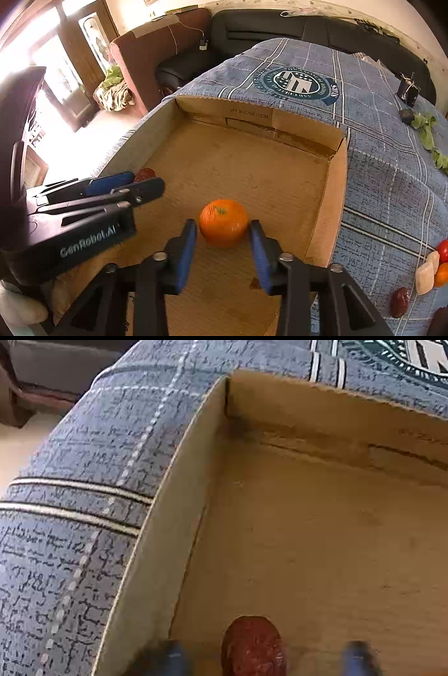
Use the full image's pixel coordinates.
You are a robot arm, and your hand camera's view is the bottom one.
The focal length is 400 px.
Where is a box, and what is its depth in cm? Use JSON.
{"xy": [397, 551], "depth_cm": 16.5}
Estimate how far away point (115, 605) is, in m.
0.100
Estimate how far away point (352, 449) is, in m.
0.180
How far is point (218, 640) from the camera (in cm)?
13.6
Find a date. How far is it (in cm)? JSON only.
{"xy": [254, 669], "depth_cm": 11.7}
